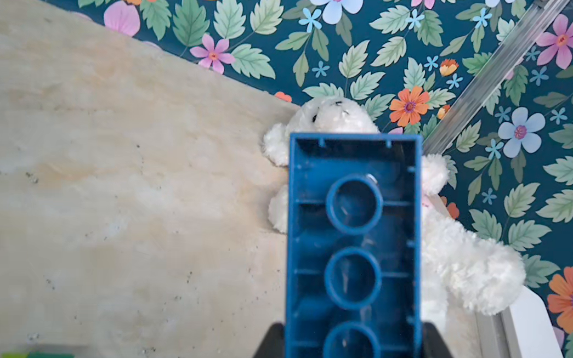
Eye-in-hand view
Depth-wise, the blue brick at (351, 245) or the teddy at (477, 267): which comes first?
The blue brick is closer.
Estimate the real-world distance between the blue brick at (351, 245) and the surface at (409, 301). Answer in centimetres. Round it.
2cm
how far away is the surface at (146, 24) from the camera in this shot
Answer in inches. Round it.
Roughly 21in from the viewpoint.
